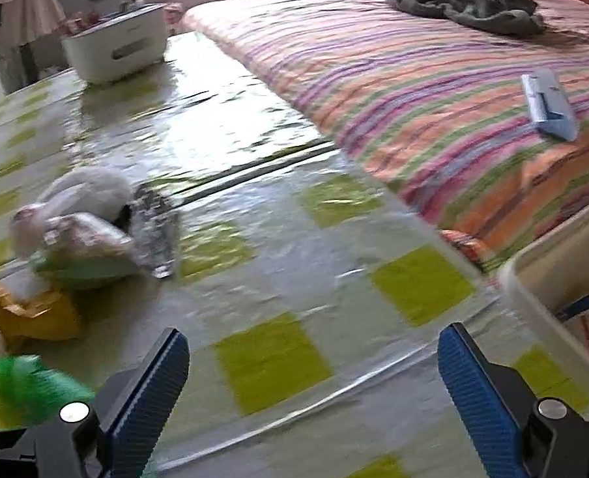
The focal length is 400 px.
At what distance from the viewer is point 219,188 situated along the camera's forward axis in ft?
1.200

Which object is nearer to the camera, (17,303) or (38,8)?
(17,303)

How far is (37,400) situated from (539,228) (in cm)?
40.6

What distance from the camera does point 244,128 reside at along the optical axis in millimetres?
456

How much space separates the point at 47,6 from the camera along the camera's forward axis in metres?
1.232

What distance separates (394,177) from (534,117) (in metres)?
0.192

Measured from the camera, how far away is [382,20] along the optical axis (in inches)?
32.17

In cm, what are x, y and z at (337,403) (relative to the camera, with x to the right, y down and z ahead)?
(2.2, 8.9, 20.3)

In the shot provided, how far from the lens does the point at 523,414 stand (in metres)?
0.070

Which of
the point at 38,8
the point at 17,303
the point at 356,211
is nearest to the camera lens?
the point at 17,303

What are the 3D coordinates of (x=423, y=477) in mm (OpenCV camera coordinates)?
(62, 119, 165)

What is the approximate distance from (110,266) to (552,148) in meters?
0.435

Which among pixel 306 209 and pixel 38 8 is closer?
pixel 306 209

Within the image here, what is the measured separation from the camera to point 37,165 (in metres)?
0.457

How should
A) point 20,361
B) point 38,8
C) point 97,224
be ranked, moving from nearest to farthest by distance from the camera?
point 20,361, point 97,224, point 38,8

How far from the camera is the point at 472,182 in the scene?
342 mm

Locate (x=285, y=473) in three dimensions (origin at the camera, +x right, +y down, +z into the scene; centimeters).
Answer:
(-0.6, 11.7, 17.6)

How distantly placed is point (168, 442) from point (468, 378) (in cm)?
16.9

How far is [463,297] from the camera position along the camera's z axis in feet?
0.805

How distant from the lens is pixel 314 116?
520mm

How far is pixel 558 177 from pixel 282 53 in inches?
21.14

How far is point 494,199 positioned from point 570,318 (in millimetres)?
168

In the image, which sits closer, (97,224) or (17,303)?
(17,303)
